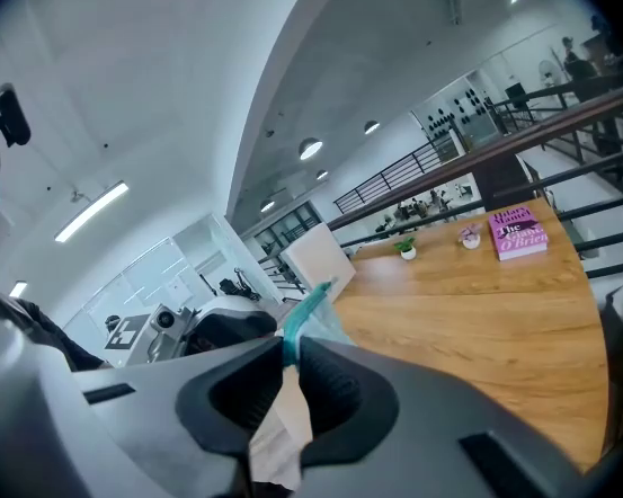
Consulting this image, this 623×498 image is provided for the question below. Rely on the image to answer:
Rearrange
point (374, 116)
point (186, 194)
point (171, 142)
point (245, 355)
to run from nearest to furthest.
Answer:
point (245, 355)
point (171, 142)
point (186, 194)
point (374, 116)

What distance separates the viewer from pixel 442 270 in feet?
1.673

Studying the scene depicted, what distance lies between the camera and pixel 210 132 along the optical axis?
65.68 inches

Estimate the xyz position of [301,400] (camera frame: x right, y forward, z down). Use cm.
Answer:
(-2.0, 38.9, 43.3)

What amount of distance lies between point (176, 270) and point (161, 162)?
1.972 m

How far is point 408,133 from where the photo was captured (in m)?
4.440

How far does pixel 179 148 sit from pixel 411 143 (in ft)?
20.271

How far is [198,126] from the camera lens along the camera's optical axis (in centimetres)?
173.3

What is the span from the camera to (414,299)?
49.7 centimetres

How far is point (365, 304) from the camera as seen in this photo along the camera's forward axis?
62.7 cm

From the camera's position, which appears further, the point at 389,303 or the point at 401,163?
the point at 401,163

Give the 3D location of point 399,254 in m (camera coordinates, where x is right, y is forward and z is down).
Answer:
(0.421, 0.778, 0.023)

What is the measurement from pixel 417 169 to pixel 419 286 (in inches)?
240.44

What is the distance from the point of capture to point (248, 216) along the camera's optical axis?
5.201 meters

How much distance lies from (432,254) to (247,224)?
5254 mm

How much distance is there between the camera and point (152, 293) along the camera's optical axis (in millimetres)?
2121

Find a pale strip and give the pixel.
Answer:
(278, 443)

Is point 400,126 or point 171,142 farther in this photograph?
point 400,126
